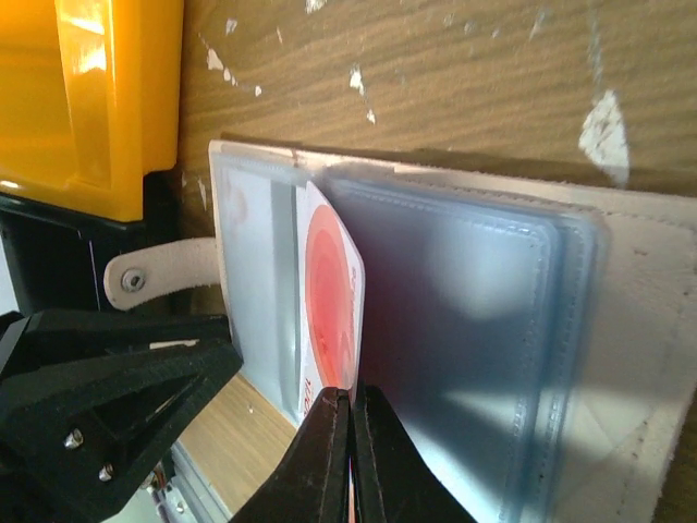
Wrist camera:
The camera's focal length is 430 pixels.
Work out how far the spot at pixel (14, 367) is from the camera's viewpoint.
158 millimeters
Tell me how far into the scene the spot at pixel (655, 463) sits, measured from the camera.
67 millimeters
What's the range from the camera to the spot at pixel (533, 299)?
75 millimeters
From the camera's viewpoint, is the spot at pixel (315, 185) closer in than the spot at pixel (668, 350)? (yes/no)
no
what is distance of the spot at pixel (374, 28) to the camera
94 millimeters
